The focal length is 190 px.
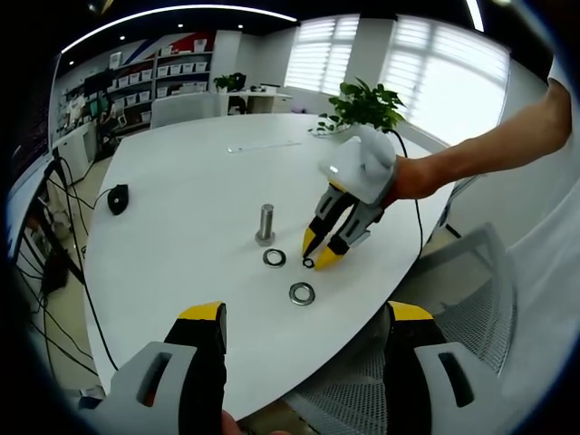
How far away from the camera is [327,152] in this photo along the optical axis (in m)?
0.711

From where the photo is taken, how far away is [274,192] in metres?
0.429

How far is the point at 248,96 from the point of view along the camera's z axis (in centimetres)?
292.8

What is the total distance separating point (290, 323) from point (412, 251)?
303mm

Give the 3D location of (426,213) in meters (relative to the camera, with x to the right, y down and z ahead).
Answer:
(0.403, -0.028, 0.511)

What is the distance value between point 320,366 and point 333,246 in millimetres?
161

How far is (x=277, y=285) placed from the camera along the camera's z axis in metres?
0.258

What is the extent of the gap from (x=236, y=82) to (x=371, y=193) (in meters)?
3.513

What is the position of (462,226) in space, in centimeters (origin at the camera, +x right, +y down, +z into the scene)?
(217.4, 5.2, 186.3)

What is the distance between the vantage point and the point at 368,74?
226.1 cm

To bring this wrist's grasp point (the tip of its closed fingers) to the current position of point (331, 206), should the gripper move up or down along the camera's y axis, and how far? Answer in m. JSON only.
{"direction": "up", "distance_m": 0.081}

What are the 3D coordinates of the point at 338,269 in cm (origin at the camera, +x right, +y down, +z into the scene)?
(6.4, 7.6, 29.8)

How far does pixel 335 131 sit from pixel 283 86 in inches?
146.73

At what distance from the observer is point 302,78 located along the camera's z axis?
325.0cm

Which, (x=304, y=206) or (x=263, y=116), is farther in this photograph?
(x=263, y=116)

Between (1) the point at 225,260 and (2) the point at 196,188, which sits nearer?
(1) the point at 225,260

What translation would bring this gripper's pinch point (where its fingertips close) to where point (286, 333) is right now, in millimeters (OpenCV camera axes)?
(-18, 79, 92)

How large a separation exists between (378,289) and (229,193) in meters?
0.351

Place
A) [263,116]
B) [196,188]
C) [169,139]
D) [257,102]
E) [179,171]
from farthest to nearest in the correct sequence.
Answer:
[257,102] → [263,116] → [169,139] → [179,171] → [196,188]

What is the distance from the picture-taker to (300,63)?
3104 mm

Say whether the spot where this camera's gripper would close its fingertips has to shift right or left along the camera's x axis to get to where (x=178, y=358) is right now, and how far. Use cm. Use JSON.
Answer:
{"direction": "left", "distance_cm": 5.1}

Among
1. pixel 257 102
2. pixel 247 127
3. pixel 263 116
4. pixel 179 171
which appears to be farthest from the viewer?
pixel 257 102

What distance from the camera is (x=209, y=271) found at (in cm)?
25.1

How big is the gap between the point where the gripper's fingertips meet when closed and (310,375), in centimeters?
13.2

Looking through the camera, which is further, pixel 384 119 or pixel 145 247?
pixel 384 119

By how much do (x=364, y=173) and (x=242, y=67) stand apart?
5.093 meters

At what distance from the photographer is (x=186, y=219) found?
31.5 cm
